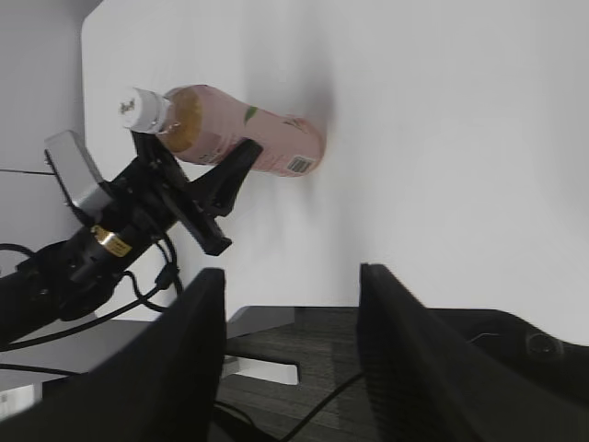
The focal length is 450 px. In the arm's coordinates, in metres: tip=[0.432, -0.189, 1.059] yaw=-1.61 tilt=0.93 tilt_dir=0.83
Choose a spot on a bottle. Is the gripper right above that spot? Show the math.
Bottle: pixel (242, 130)
Where the gripper would land: (569, 270)
Gap right in the image ≈ -0.204 m
Gap up in the image ≈ 0.117 m
Image right, in the arm's axes = (cos(yaw), sin(yaw)) = (cos(-1.61), sin(-1.61)) = (-0.039, -0.999)
Image up, in the arm's axes = (-sin(yaw), cos(yaw)) = (0.999, -0.039)
Move = gap right × image right + gap up × image up = -0.204 × (-0.039, -0.999) + 0.117 × (0.999, -0.039) = (0.125, 0.199) m
Goal = tip + move = (0.432, -0.189) + (0.125, 0.199) = (0.557, 0.010) m
Distance to move = √(0.125² + 0.199²) = 0.235 m
Lined up (within 0.02 m)? 0.235 ≥ 0.02, so no
